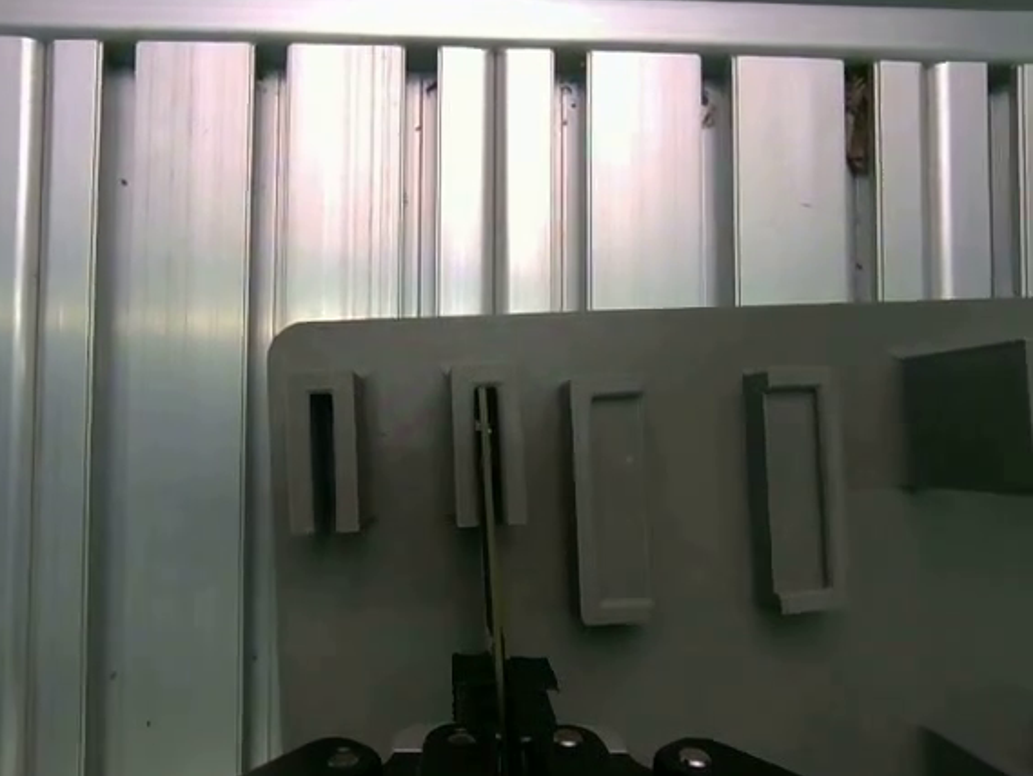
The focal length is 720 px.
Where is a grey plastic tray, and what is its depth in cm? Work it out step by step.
Location: (748, 553)
Edges: (651, 311), (651, 749)
Size in the image = 749 - 311 = 438 px
Physical size ~ 10.9 cm
Distance = focal length * physical size / size in the image = 720 * 10.9 / 438 = 17.9 cm
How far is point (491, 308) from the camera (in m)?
0.188
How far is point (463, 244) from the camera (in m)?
0.189
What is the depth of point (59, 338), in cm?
18.5
